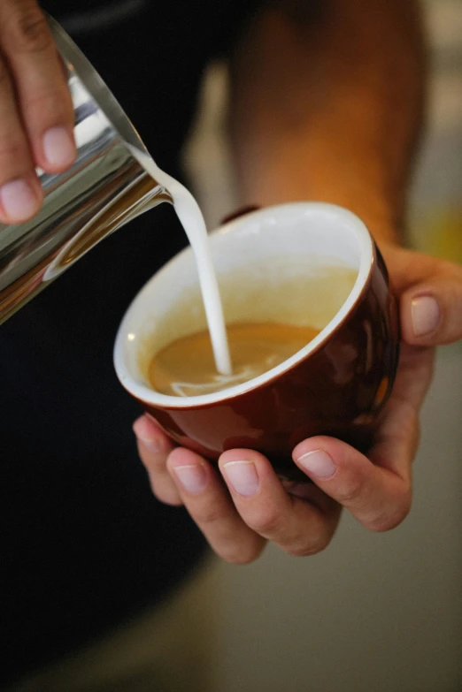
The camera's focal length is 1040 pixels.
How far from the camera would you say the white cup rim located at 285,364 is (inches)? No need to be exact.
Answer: 12
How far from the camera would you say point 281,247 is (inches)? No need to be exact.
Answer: 15
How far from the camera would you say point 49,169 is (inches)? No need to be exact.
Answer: 11
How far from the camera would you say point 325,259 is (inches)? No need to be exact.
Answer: 15
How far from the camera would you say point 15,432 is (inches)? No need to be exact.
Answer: 18
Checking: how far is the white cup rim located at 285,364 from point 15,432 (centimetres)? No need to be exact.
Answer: 18
